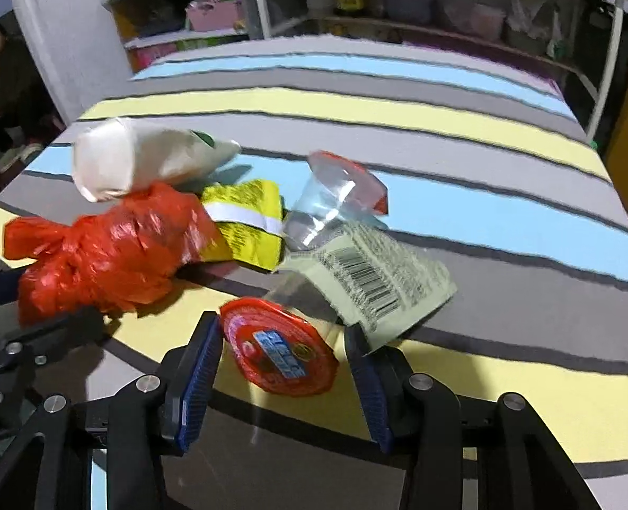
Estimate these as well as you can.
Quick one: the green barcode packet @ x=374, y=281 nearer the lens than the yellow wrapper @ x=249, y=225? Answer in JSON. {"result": true}
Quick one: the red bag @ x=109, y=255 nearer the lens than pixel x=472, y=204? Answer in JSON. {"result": true}
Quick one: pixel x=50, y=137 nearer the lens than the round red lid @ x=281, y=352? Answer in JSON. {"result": false}
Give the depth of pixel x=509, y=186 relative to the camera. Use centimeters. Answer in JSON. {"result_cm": 18.1}
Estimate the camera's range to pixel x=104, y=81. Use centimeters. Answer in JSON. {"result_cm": 104.3}
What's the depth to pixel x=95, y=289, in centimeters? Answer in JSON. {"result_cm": 12.6}
